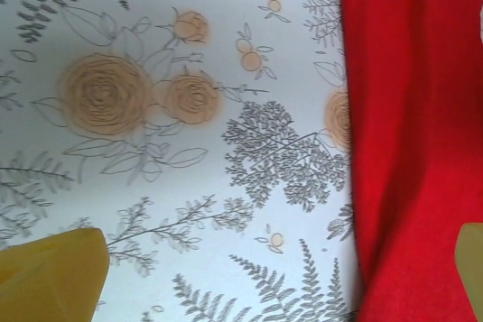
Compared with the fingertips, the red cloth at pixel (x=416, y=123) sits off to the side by 0.098 meters to the right.
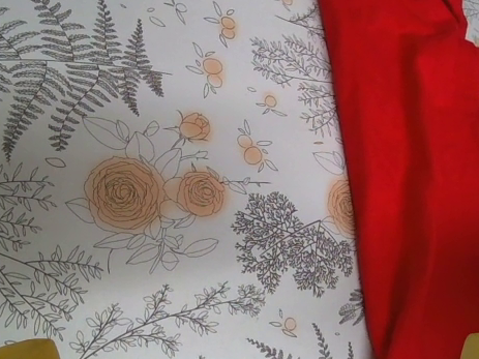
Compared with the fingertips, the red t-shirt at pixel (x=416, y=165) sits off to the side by 0.118 meters to the right.
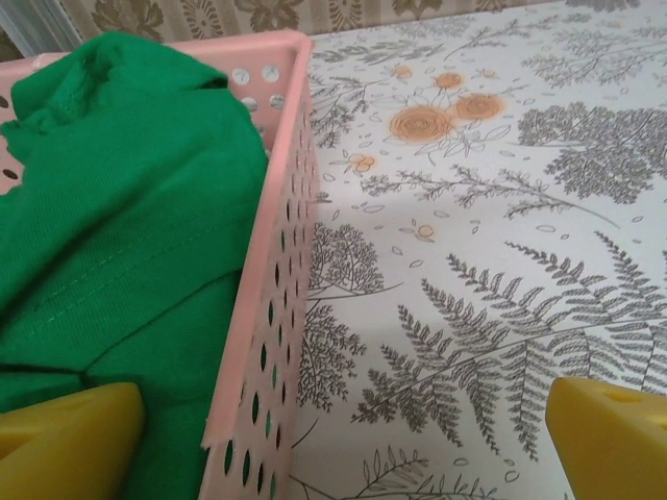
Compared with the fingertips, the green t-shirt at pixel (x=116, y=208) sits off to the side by 0.062 meters to the left.
